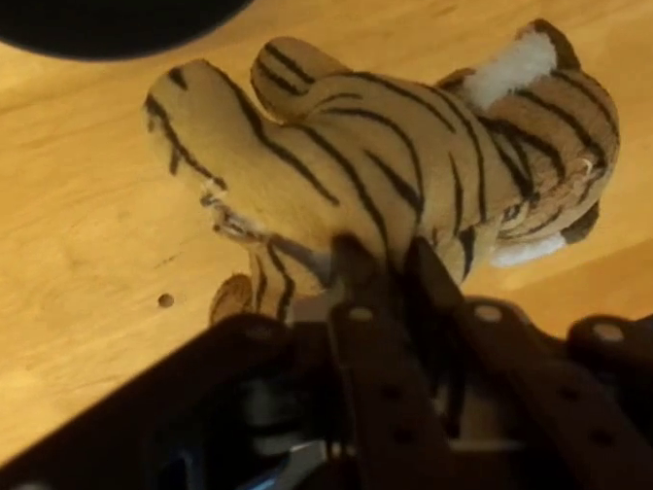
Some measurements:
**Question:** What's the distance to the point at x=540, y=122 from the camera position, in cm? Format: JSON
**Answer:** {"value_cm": 19.1}

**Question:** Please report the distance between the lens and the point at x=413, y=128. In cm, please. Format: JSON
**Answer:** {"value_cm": 17.4}

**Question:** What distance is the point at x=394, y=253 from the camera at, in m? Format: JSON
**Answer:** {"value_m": 0.161}

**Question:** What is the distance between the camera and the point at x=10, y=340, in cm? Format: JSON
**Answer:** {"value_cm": 38.4}

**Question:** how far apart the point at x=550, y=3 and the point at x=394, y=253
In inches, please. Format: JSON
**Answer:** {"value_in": 10.8}

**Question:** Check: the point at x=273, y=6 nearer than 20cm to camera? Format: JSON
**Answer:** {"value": false}

